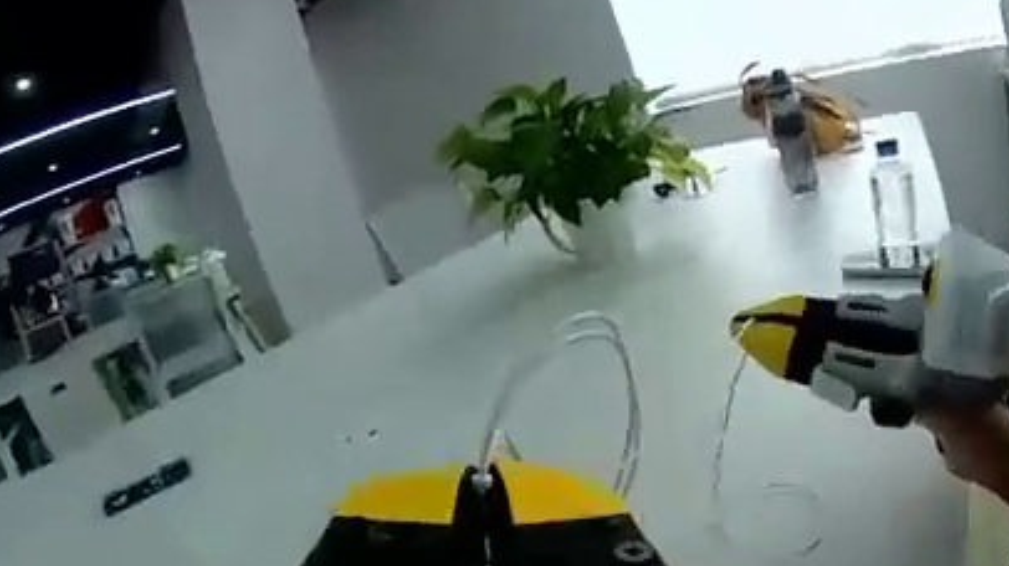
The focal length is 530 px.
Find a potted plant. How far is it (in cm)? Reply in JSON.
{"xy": [547, 152], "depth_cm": 83.4}
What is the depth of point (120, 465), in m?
0.640
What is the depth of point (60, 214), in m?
3.890
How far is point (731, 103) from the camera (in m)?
1.973
